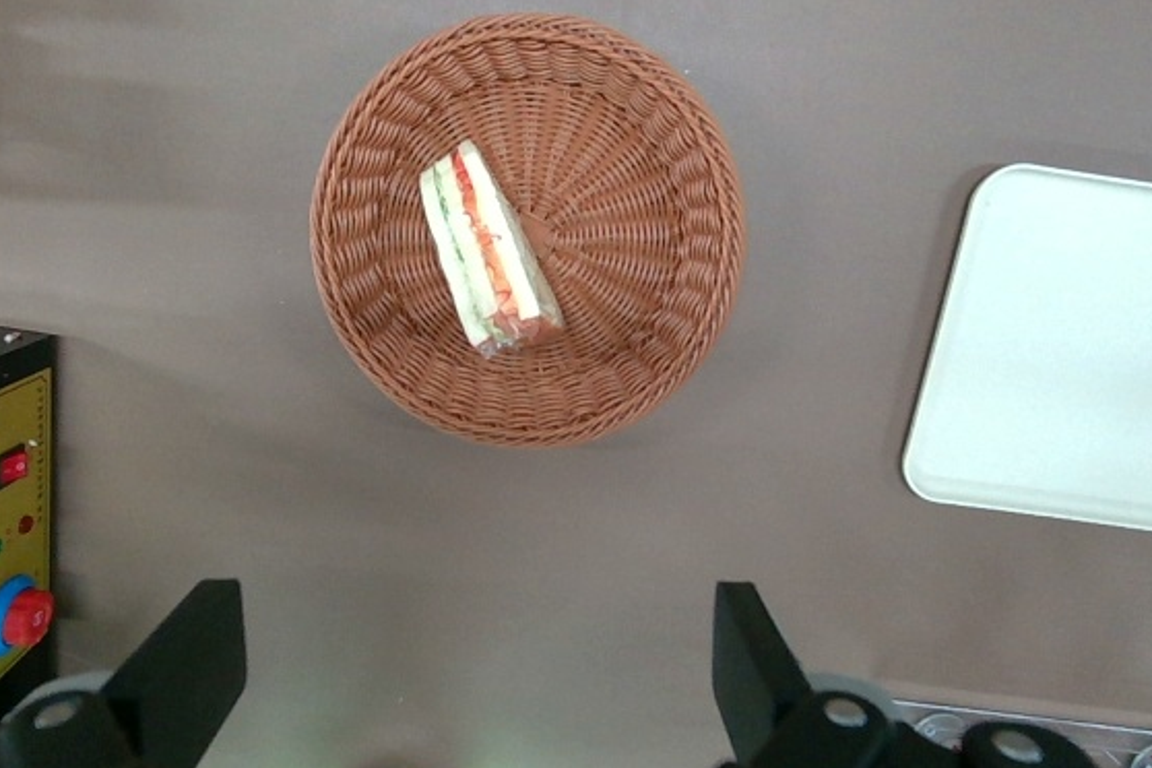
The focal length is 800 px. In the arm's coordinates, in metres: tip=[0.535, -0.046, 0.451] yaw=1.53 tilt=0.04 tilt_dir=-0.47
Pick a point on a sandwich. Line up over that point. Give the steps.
Sandwich: at (504, 300)
Going straight down, the gripper lands at: (529, 315)
Offset right in the picture: about -0.014 m
Offset up in the picture: about 0.009 m
Picture right, in the arm's axes = (cos(yaw), sin(yaw)) = (cos(1.53), sin(1.53)) = (0.041, 0.999)
Picture up, in the arm's axes = (-sin(yaw), cos(yaw)) = (-0.999, 0.041)
Move = offset right * picture right + offset up * picture up = -0.014 * (0.041, 0.999) + 0.009 * (-0.999, 0.041) = (-0.010, -0.014) m
Goal = tip + move = (0.535, -0.046) + (-0.010, -0.014) = (0.525, -0.060) m
Length of the move = sqrt((-0.010)^2 + (-0.014)^2) = 0.017 m
Lined up to begin with (within 0.02 m)? 0.017 < 0.02, so yes
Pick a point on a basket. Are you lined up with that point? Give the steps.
Basket: at (610, 160)
Going straight down, the gripper lands at: (529, 315)
Offset right in the picture: about 0.055 m
Offset up in the picture: about 0.093 m
Picture right, in the arm's axes = (cos(yaw), sin(yaw)) = (cos(1.53), sin(1.53)) = (0.041, 0.999)
Picture up, in the arm's axes = (-sin(yaw), cos(yaw)) = (-0.999, 0.041)
Move = offset right * picture right + offset up * picture up = 0.055 * (0.041, 0.999) + 0.093 * (-0.999, 0.041) = (-0.091, 0.059) m
Goal = tip + move = (0.535, -0.046) + (-0.091, 0.059) = (0.444, 0.013) m
Length of the move = sqrt((-0.091)^2 + 0.059^2) = 0.108 m
Lined up (within 0.02 m)? 0.108 >= 0.02, so no
